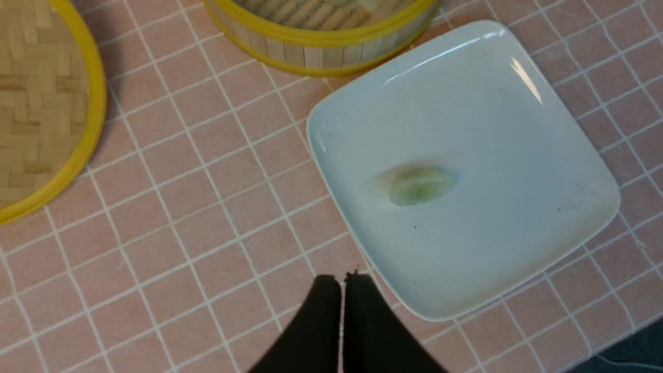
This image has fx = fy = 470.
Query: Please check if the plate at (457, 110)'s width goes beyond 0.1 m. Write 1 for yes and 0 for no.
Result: 1
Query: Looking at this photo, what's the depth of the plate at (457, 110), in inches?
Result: Roughly 18.1 in.
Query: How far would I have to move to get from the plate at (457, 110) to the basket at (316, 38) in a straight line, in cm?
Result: Approximately 15.7 cm.
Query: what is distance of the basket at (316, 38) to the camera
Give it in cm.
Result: Depth: 39.8 cm.
